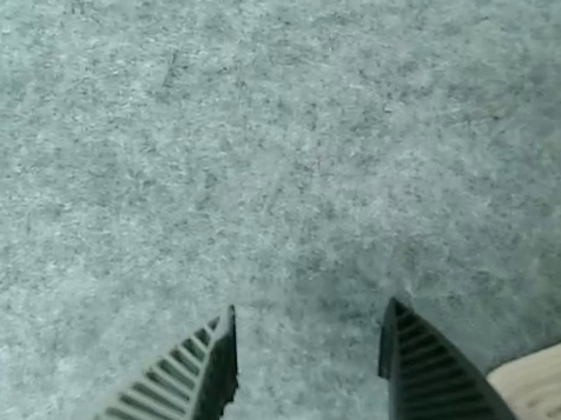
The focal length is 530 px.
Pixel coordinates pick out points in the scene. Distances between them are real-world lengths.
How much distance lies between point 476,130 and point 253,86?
67 millimetres

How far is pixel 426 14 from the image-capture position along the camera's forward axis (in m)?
0.16

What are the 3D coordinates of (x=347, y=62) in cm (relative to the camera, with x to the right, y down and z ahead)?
(2.0, -4.4, 16.0)

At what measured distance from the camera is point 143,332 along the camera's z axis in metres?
0.16

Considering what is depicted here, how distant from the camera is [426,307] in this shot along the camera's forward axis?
157mm

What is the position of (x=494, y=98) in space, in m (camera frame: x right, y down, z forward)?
(0.063, -0.033, 0.158)

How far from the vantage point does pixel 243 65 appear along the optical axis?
6.36 inches

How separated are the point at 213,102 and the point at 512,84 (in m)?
0.09

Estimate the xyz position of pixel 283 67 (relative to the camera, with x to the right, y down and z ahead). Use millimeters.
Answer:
(1, -43, 161)

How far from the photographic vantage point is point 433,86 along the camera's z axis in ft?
0.52

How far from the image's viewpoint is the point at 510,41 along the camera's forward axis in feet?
0.52

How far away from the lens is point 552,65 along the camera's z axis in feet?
0.52

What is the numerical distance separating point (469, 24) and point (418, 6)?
0.62 inches

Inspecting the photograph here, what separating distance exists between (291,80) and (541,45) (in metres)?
0.07

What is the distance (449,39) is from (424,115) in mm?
24

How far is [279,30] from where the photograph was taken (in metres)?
0.16

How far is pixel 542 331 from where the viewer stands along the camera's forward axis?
0.509 feet

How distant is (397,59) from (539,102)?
0.141 feet
